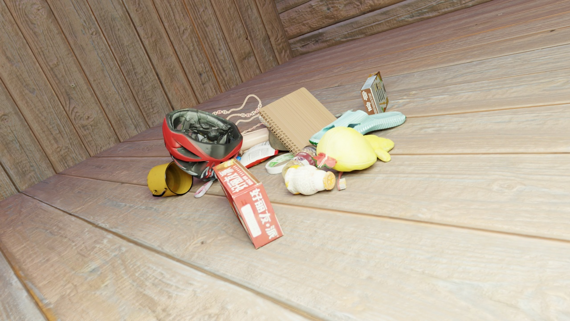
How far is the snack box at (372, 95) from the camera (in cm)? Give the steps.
Edges: (370, 74), (381, 113)
Actual span ≈ 11.8 cm
Span in the image = sqrt((381 - 370)^2 + (113 - 74)^2) = 41 px
Focal length ≈ 410 px
Depth = focal length * actual span / span in the image = 410 * 11.8 / 41 = 118.0 cm
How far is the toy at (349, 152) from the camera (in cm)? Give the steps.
Edges: (317, 144), (390, 159)
Actual span ≈ 16.2 cm
Span in the image = sqrt((390 - 317)^2 + (159 - 144)^2) = 75 px
Depth = focal length * actual span / span in the image = 410 * 16.2 / 75 = 88.6 cm
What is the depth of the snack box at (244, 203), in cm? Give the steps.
Edges: (228, 160), (269, 242)
Actual span ≈ 18.5 cm
Span in the image = sqrt((269 - 228)^2 + (242 - 160)^2) = 92 px
Depth = focal length * actual span / span in the image = 410 * 18.5 / 92 = 82.4 cm
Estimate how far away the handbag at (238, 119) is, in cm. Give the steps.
Edges: (217, 110), (241, 154)
Actual span ≈ 16.2 cm
Span in the image = sqrt((241 - 217)^2 + (154 - 110)^2) = 50 px
Depth = focal length * actual span / span in the image = 410 * 16.2 / 50 = 132.8 cm
